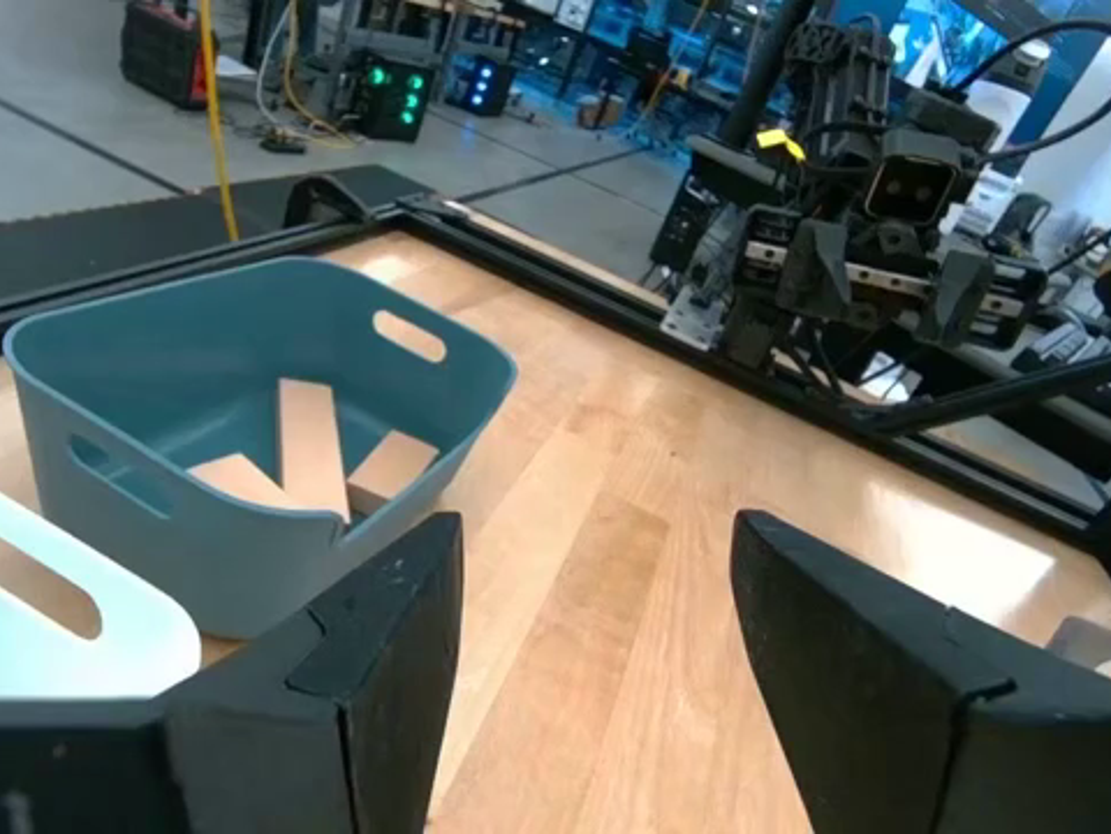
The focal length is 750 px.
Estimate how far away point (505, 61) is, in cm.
500.5
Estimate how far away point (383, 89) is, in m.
4.374
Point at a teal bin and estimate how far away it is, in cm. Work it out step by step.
Location: (153, 367)
Endpoints: (39, 499), (508, 390)
Apparent span = √((508 - 39)² + (499 - 390)²) = 481 px
True span ≈ 21.1 cm
Depth = focal length × true span / apparent span = 750 × 21.1 / 481 = 32.9 cm
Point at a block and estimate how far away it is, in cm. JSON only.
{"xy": [401, 459], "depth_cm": 40.1}
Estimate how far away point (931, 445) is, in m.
0.715
